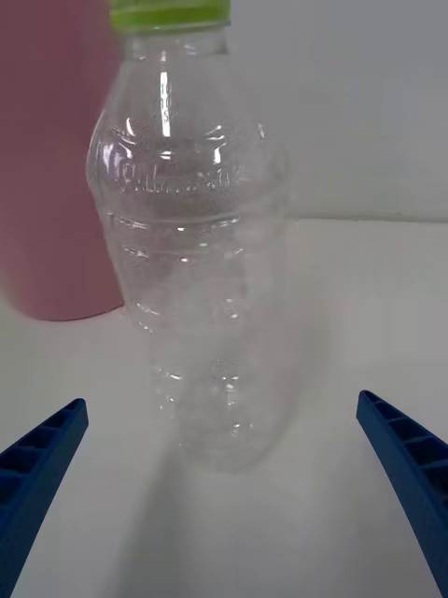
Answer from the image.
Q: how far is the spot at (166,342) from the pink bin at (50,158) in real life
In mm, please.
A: It comes to 144 mm.
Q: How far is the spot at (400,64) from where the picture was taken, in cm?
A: About 30.7 cm.
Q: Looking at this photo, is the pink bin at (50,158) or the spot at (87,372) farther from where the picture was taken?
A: The spot at (87,372), I'd say.
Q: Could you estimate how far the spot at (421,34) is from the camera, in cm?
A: Depth: 29.2 cm.
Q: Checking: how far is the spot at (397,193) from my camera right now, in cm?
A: That's 37.8 cm.
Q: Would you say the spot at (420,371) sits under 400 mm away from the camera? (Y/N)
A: Y
